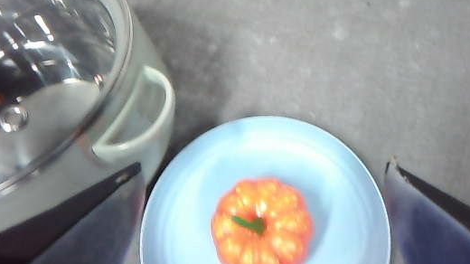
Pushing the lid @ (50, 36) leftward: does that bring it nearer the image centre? no
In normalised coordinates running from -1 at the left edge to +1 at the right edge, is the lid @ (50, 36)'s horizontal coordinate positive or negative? negative
